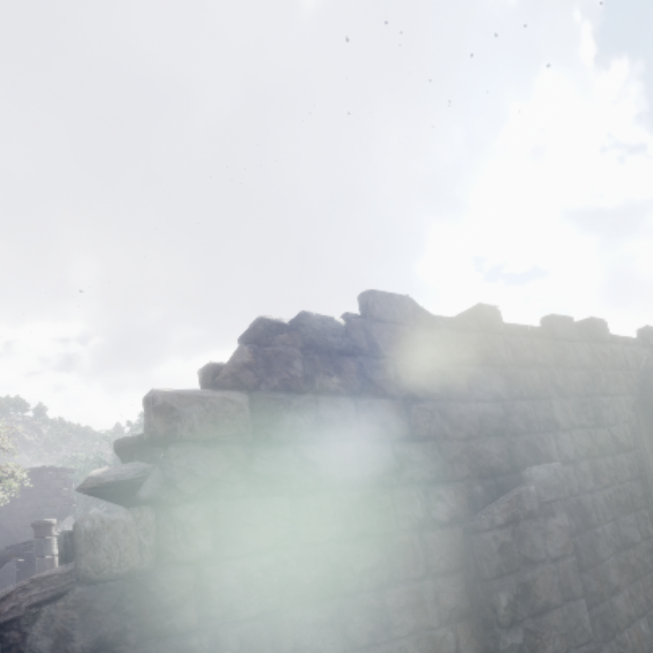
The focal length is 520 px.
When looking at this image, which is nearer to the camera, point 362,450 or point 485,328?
point 362,450

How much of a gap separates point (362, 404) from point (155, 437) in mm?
1810

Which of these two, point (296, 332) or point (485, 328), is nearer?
point (296, 332)

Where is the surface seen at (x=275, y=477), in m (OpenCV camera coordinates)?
(-0.38, 1.18, 3.95)

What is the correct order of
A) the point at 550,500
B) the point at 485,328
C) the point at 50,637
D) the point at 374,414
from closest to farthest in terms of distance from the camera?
1. the point at 50,637
2. the point at 374,414
3. the point at 550,500
4. the point at 485,328

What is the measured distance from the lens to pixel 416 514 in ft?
14.7

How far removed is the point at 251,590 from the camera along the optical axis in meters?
3.51

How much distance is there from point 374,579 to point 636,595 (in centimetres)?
425

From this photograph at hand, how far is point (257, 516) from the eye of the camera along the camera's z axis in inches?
148

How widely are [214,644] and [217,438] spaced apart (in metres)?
1.38

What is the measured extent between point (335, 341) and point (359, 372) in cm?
36

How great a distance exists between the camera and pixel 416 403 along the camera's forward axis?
5.01 metres

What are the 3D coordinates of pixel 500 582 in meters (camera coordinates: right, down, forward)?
(1.60, 2.37, 4.35)

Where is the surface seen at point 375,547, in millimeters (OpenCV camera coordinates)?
(413, 1872, 4133)

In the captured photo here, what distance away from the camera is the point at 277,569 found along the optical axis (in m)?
3.66

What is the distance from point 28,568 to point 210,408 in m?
16.8

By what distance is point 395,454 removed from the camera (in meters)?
4.62

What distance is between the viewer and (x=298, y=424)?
4234 mm

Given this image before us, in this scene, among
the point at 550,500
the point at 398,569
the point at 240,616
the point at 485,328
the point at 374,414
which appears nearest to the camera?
the point at 240,616

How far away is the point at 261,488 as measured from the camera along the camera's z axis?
3.85m

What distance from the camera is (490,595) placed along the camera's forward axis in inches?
170

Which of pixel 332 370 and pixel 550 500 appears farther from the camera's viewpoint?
pixel 550 500

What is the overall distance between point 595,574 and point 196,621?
4.70 m
